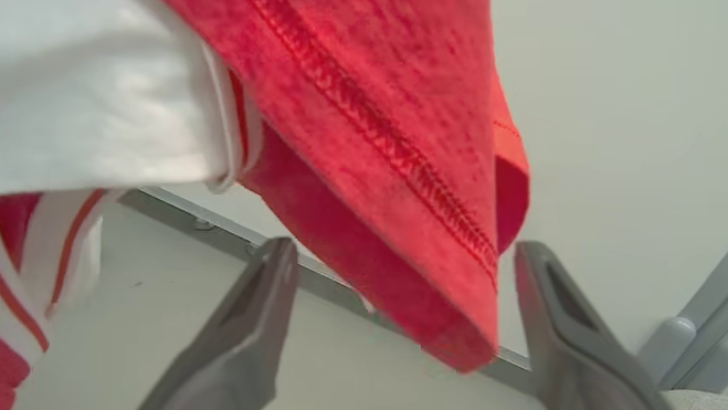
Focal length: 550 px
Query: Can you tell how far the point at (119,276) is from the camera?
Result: 79.6 centimeters
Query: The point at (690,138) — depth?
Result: 55.8 centimeters
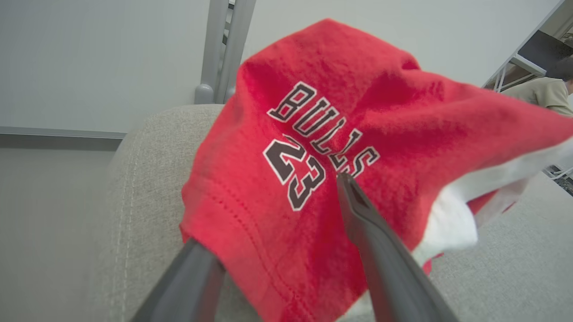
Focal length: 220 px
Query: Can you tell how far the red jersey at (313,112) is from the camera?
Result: 11.9 centimeters
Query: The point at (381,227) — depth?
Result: 7.6 centimeters
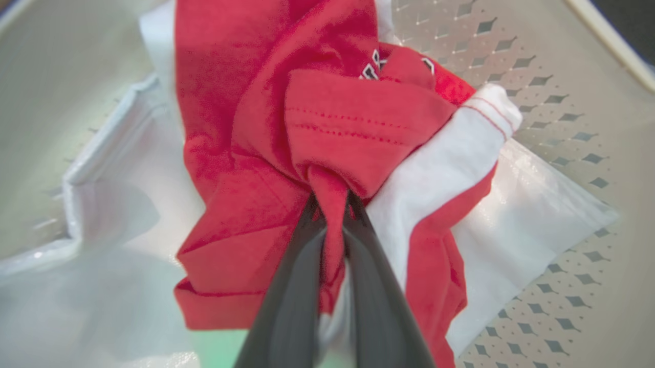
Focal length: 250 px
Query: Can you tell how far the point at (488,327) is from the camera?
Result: 13.9 centimeters
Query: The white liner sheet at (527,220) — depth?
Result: 14.5 centimeters
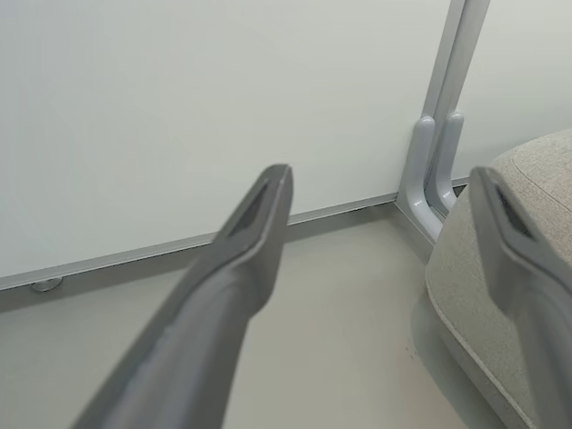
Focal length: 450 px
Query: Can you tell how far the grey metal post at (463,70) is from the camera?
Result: 69.5 centimeters
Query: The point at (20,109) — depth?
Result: 52.4 centimeters
